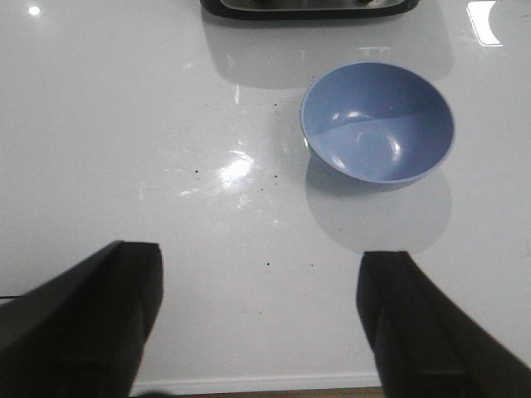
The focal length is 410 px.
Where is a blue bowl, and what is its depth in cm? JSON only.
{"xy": [377, 122], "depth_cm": 41.6}
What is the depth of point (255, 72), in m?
0.459
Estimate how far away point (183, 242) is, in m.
0.361
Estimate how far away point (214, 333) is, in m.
0.324
